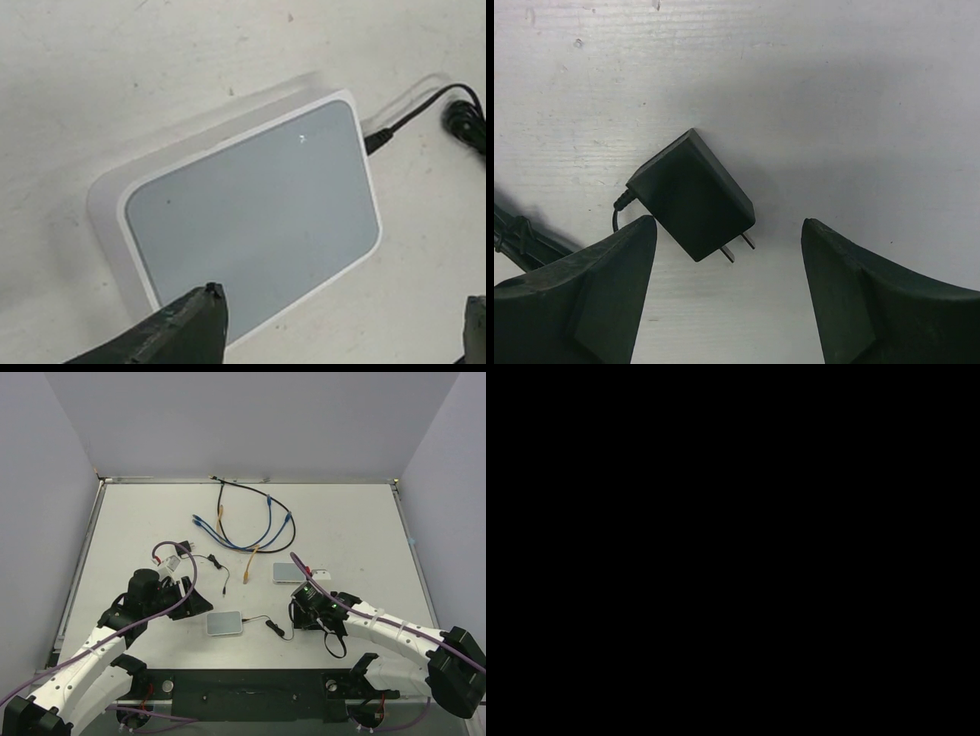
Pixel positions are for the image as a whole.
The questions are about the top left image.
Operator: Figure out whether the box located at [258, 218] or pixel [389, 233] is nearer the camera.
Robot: box located at [258, 218]
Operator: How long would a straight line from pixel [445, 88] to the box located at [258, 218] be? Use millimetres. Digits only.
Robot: 138
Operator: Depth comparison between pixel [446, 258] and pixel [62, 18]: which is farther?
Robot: pixel [446, 258]
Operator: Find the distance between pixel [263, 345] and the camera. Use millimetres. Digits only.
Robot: 272
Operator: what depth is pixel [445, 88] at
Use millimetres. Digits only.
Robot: 320
